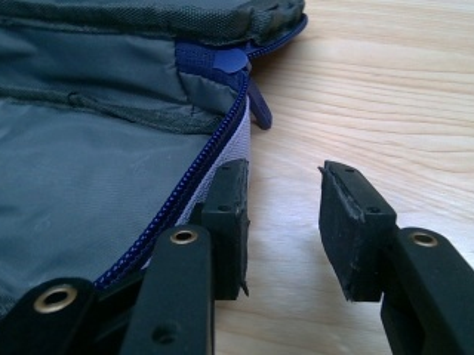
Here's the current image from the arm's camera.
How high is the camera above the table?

113 millimeters

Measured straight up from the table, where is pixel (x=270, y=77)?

0 millimeters

